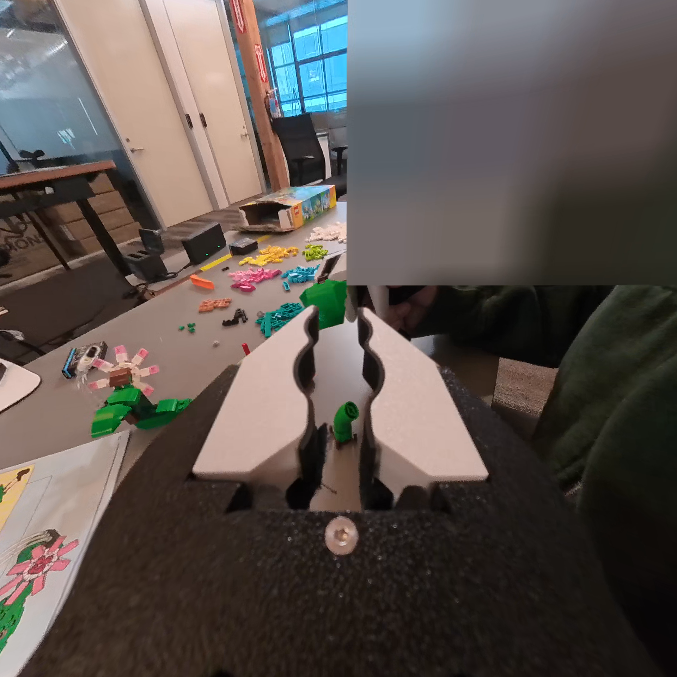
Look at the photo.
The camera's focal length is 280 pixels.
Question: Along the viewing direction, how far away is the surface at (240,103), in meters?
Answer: It's 4.474 m away.

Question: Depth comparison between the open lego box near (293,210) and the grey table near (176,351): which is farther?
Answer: Probably the open lego box.

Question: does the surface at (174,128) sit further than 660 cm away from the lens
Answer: no

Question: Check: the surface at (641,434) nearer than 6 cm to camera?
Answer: no

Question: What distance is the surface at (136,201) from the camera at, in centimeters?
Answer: Somewhere near 358.3 cm.

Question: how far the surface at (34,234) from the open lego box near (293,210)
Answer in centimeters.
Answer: About 377.9 cm.

